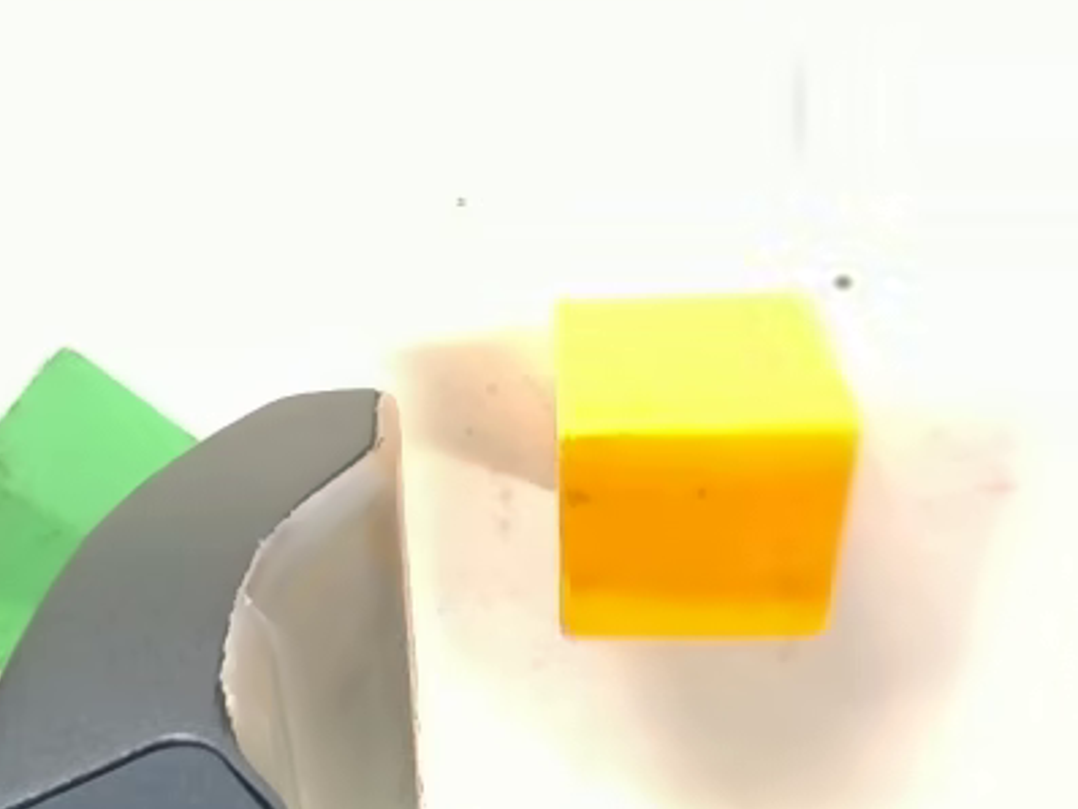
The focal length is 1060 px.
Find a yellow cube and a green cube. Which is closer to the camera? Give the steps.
Yellow cube: pixel (707, 405), depth ≈ 14.9 cm
Green cube: pixel (80, 443), depth ≈ 18.0 cm
Compare the depths: 14.9 < 18.0
Closer to the camera: yellow cube
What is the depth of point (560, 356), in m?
0.163
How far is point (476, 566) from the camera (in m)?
0.213
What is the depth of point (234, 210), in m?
0.176
